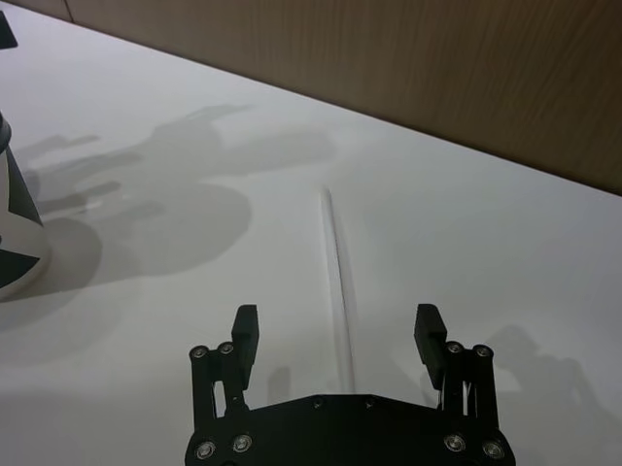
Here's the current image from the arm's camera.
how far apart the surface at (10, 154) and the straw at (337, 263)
19.9 cm
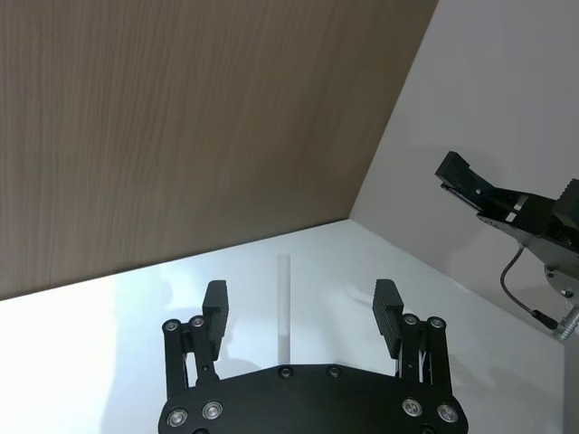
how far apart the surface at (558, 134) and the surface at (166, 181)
62.9 cm
